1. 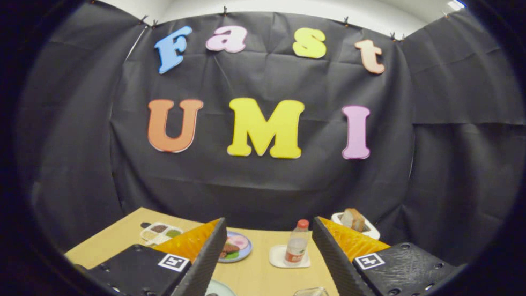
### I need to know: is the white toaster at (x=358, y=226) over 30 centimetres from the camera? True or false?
True.

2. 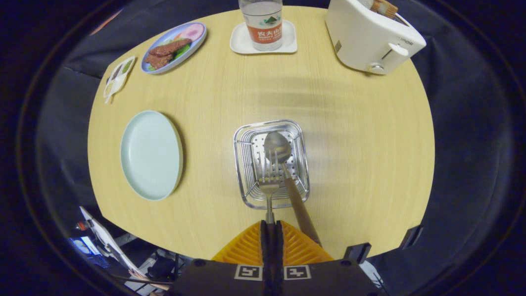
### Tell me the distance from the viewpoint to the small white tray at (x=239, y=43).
27.6 centimetres.

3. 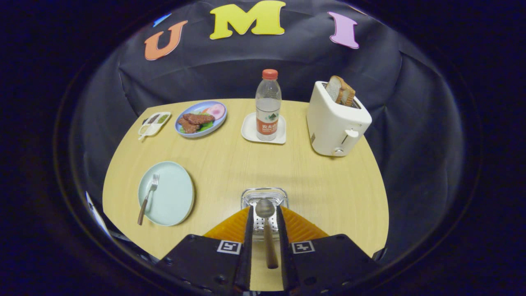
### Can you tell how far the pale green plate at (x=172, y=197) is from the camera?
25.9 centimetres.

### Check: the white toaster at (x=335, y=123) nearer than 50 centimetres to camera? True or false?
True.

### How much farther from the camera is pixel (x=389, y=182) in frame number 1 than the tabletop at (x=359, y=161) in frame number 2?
47.0 centimetres.

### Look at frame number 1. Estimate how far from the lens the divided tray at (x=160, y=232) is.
54.1 centimetres.

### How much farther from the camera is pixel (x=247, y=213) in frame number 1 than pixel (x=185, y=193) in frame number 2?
50.7 centimetres.

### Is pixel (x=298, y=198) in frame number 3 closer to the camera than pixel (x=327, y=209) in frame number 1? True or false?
True.

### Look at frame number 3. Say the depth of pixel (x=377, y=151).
63.6 centimetres.

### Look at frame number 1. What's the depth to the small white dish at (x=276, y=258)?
49.3 centimetres.

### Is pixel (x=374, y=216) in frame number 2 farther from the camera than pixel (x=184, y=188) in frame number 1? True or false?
False.

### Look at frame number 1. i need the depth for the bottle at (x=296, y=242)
41.1 centimetres.

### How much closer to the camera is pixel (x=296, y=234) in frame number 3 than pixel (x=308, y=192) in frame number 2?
18.0 centimetres.

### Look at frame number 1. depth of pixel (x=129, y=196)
77.8 centimetres.

